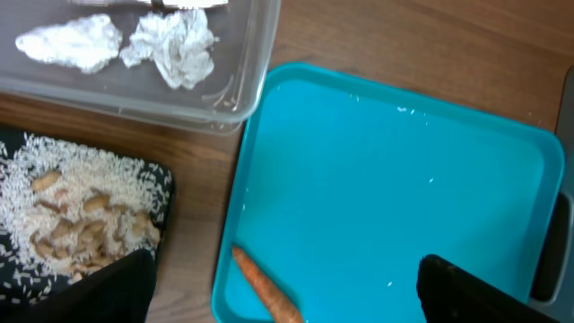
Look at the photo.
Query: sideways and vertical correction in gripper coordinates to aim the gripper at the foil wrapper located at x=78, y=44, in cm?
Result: 16.9 centimeters left, 5.5 centimeters up
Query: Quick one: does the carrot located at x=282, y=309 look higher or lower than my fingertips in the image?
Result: Lower
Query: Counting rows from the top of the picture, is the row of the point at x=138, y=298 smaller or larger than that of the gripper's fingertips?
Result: Larger
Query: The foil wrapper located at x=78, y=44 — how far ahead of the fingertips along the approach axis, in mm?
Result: About 180 millimeters
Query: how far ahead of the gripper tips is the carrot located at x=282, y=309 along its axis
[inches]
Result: About 5.4 inches
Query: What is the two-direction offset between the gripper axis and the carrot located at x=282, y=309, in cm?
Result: 0.6 centimeters left, 20.4 centimeters down
